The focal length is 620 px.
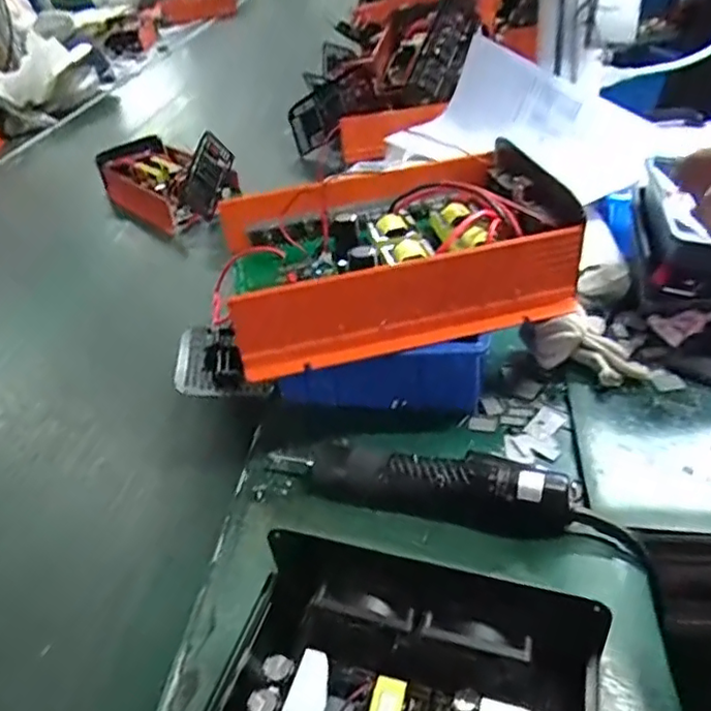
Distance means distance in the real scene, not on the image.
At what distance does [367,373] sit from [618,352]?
22.9 centimetres

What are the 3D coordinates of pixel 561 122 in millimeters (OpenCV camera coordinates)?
(233, -263, 703)

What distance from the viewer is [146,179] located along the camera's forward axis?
3.149 ft

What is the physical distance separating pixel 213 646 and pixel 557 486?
0.260 m

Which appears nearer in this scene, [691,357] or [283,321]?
[283,321]

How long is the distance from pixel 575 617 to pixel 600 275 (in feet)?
1.344

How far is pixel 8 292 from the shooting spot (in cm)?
98.8

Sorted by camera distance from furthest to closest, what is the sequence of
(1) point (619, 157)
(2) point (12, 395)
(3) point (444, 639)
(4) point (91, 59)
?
1. (4) point (91, 59)
2. (1) point (619, 157)
3. (2) point (12, 395)
4. (3) point (444, 639)

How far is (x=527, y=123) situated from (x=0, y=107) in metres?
1.134

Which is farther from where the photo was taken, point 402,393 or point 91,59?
point 91,59

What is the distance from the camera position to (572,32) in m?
0.623

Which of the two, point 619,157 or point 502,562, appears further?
point 619,157

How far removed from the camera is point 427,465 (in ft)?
1.550

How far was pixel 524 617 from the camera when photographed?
31.7 centimetres

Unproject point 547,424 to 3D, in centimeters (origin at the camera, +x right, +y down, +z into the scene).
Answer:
(16.5, 5.9, 53.7)

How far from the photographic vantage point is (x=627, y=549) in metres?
0.433

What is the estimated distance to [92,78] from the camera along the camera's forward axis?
52.12 inches

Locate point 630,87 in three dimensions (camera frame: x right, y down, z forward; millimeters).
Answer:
(335, -326, 759)

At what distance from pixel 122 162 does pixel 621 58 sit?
747 millimetres

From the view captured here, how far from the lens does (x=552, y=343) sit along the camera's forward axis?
0.559 meters

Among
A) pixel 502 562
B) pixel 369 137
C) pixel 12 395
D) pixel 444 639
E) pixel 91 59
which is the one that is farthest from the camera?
pixel 91 59

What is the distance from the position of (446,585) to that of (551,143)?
613mm

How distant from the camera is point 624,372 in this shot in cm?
54.7
